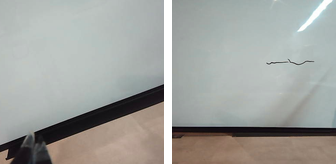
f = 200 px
Q1. How far are you from the black strip at (106,112)? Measure from the fingertips. (Unit: meters)
A1. 0.338

